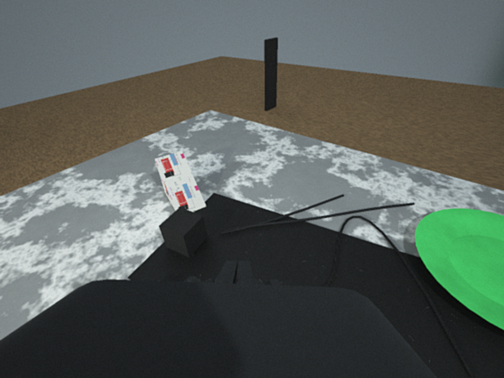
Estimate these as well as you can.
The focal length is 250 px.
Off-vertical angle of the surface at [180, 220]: 90°
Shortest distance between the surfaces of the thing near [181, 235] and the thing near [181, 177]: 3 cm
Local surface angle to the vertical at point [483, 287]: 90°
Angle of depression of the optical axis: 37°
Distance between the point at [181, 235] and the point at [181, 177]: 16 cm
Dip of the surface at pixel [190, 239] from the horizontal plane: 90°
